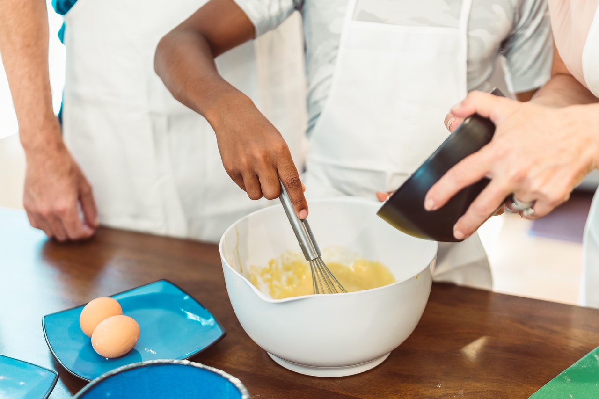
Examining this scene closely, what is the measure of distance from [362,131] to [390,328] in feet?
1.82

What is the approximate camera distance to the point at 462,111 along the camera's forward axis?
0.56 metres

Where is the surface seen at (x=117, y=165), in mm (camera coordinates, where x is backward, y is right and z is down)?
(-1356, -481, -90)

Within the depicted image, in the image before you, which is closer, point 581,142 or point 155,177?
point 581,142

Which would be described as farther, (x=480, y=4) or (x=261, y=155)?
(x=480, y=4)

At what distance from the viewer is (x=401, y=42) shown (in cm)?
101

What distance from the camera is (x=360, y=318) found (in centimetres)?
60

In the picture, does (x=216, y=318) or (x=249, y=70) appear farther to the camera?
(x=249, y=70)

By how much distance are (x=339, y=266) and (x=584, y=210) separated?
267 centimetres

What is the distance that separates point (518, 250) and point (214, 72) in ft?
7.18

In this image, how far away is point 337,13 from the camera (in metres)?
1.03

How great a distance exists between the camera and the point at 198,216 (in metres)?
1.40

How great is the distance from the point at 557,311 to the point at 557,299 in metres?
1.52

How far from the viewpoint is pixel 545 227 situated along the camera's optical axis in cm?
287

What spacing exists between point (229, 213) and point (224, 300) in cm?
55

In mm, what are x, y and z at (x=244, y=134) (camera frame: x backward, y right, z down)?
(-753, -81, -95)

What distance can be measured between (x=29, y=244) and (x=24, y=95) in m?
0.31

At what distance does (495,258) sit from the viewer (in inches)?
100

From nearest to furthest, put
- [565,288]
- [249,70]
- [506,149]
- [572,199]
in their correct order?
[506,149]
[249,70]
[565,288]
[572,199]

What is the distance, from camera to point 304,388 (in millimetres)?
664

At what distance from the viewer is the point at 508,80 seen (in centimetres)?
113

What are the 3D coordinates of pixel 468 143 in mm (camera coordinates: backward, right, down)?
(-542, 178, -59)

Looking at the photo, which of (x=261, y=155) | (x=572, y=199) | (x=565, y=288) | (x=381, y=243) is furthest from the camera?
(x=572, y=199)
